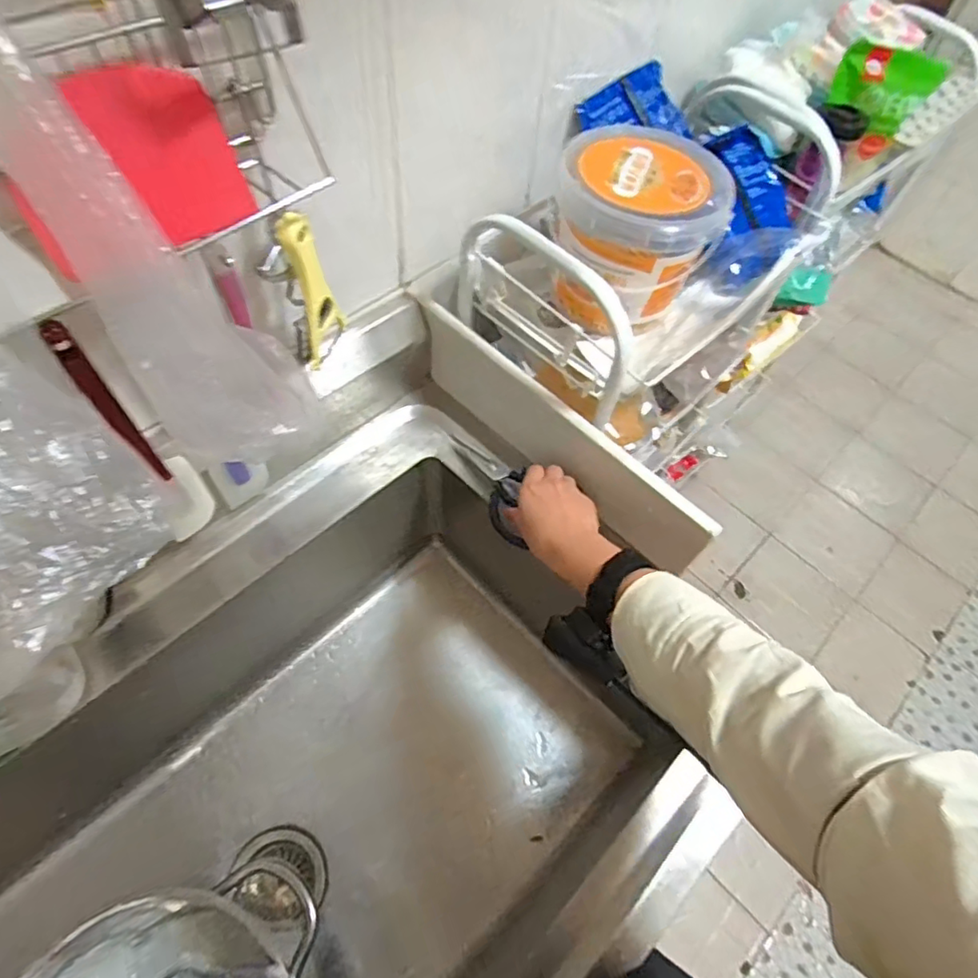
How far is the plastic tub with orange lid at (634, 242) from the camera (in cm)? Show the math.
Opposite edges: (639, 126), (639, 327)
Physical size ~ 21.8 cm
Size in pixels = 327 - 126 = 201 px
Focal length ~ 590 px
Depth = focal length * physical size / size in pixels = 590 * 21.8 / 201 = 64.0 cm
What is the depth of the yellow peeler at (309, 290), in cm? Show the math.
Opposite edges: (289, 210), (326, 358)
Physical size ~ 12.8 cm
Size in pixels = sqrt((326 - 289)**2 + (358 - 210)**2) = 153 px
Depth = focal length * physical size / size in pixels = 590 * 12.8 / 153 = 49.4 cm
